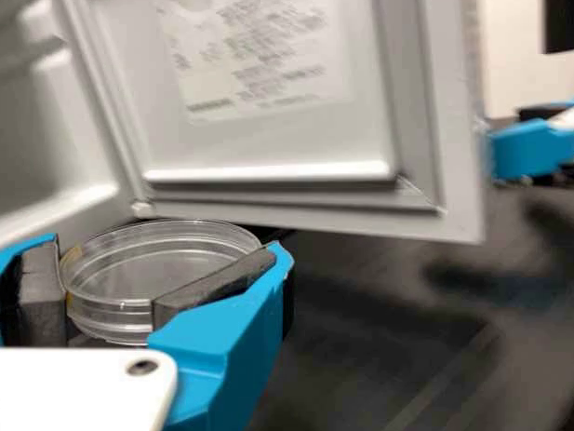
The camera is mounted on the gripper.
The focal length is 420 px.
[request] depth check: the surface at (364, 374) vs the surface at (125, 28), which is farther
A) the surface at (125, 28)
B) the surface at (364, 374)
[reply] A) the surface at (125, 28)
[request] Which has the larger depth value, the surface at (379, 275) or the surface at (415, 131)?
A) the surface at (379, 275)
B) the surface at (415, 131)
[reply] A) the surface at (379, 275)
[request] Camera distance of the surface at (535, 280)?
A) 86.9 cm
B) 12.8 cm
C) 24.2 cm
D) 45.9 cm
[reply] C) 24.2 cm
